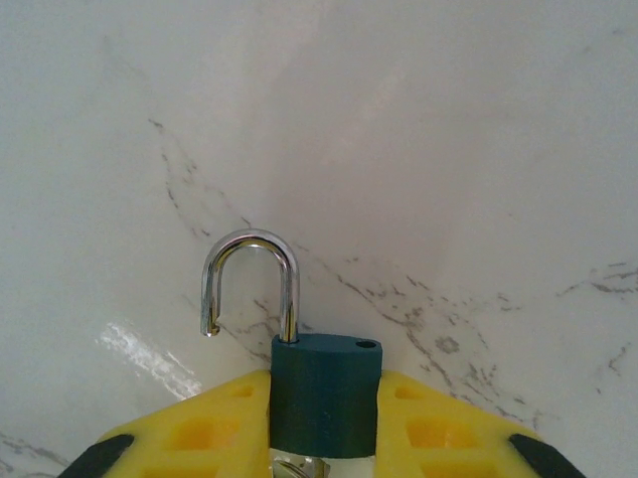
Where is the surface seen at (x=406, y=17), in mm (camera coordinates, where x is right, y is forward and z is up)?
(20, 90, 50)

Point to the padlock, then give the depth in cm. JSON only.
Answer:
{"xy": [325, 383], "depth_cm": 8.3}

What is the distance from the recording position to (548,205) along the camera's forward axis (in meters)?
0.093

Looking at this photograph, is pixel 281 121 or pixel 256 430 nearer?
pixel 256 430

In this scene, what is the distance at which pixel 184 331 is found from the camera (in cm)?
9.4

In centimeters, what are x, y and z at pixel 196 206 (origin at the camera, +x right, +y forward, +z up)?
(-2.8, 9.2, 0.7)

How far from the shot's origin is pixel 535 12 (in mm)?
90

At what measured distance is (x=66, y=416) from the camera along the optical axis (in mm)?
95

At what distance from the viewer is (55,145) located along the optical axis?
3.58 inches

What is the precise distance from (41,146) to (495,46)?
0.107 meters

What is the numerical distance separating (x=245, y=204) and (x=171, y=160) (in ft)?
0.065

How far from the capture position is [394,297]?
9.4 cm

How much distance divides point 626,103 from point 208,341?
113mm

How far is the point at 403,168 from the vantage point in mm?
92

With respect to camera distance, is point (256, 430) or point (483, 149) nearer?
point (256, 430)

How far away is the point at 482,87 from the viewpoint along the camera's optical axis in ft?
0.299

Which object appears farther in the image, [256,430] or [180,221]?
[180,221]
